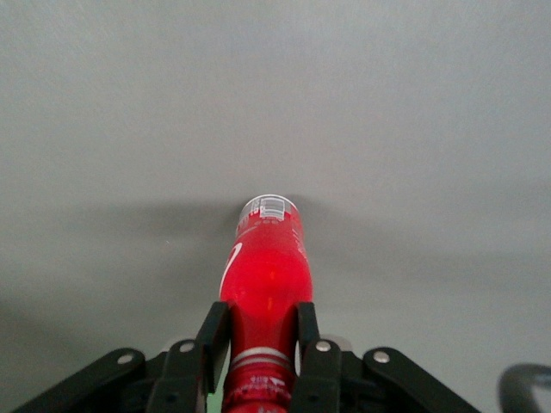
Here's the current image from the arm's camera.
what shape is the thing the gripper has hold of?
roughly cylindrical
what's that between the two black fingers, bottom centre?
a red drink bottle
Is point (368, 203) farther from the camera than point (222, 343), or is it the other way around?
It's point (368, 203).
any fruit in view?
No, there's no fruit in view.
